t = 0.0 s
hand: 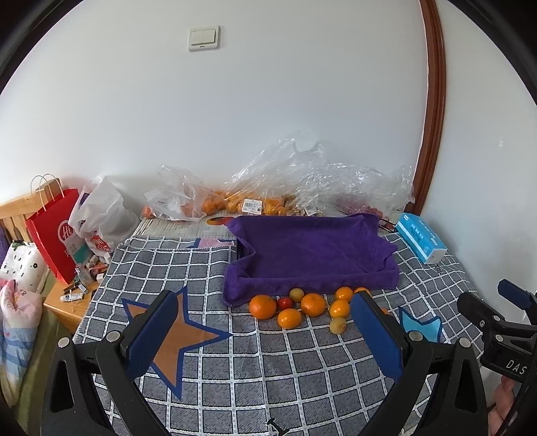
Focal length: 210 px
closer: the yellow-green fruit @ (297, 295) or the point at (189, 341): point at (189, 341)
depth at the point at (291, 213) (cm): 54
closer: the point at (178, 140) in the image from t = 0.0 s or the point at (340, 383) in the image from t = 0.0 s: point at (340, 383) in the image from t = 0.0 s
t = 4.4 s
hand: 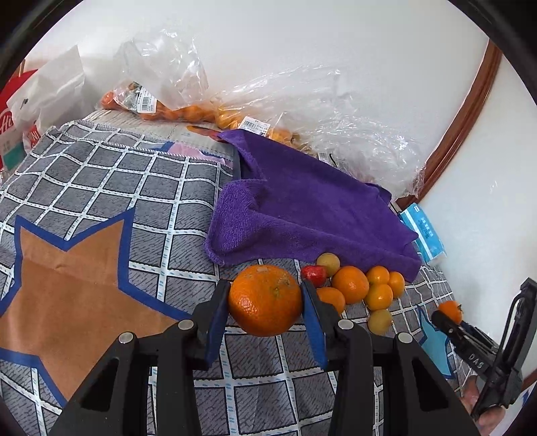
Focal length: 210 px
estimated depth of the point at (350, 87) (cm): 39
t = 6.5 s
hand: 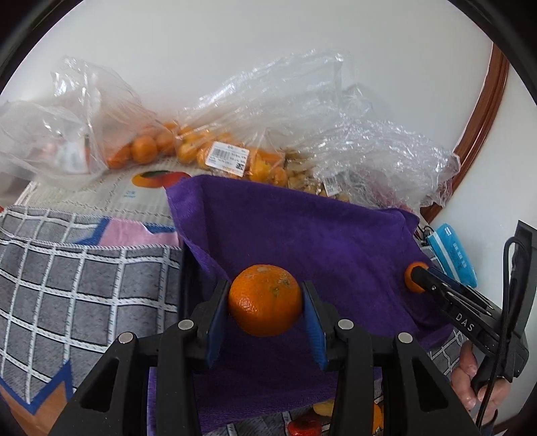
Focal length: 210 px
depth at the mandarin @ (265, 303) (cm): 10
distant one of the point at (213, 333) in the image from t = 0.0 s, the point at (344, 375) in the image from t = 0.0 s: point at (213, 333) in the image from t = 0.0 s
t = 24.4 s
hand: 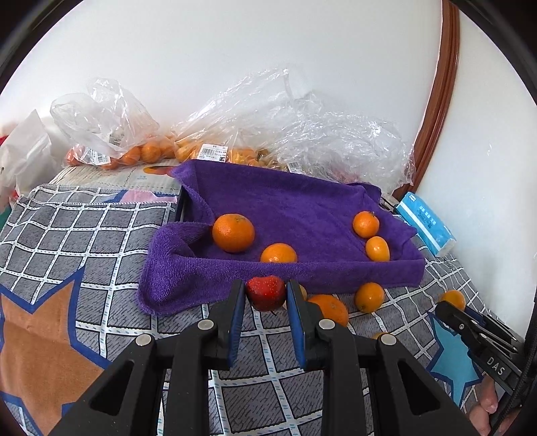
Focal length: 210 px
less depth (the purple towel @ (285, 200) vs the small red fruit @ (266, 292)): small red fruit
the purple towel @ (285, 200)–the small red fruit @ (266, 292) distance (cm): 22
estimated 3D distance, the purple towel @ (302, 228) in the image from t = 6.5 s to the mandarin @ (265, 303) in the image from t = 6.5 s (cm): 16
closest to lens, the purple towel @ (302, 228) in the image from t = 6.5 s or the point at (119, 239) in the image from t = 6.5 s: point at (119, 239) in the image from t = 6.5 s
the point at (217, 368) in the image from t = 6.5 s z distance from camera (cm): 11
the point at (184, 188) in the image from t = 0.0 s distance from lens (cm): 41
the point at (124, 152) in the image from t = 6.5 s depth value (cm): 21
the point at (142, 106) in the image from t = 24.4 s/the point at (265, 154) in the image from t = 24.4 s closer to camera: point at (142, 106) in the image from t = 24.4 s
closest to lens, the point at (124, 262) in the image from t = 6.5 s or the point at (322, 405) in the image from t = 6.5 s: point at (322, 405) in the image from t = 6.5 s
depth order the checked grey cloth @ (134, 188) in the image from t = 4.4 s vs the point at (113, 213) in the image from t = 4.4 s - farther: checked grey cloth @ (134, 188) in the image from t = 4.4 s
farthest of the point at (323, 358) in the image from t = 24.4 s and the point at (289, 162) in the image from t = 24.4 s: point at (289, 162) in the image from t = 24.4 s
